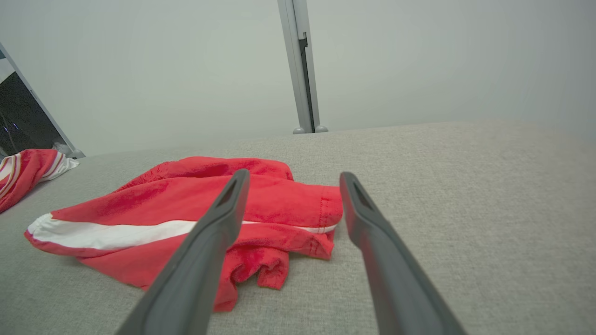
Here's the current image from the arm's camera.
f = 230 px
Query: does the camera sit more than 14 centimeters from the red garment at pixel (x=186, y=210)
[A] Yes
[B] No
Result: [A]
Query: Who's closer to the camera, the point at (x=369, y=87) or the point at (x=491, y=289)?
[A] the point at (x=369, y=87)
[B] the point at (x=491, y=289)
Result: [B]
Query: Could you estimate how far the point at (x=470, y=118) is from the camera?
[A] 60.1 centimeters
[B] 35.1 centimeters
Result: [A]
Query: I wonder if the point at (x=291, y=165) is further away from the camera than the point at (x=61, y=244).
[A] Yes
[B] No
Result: [A]
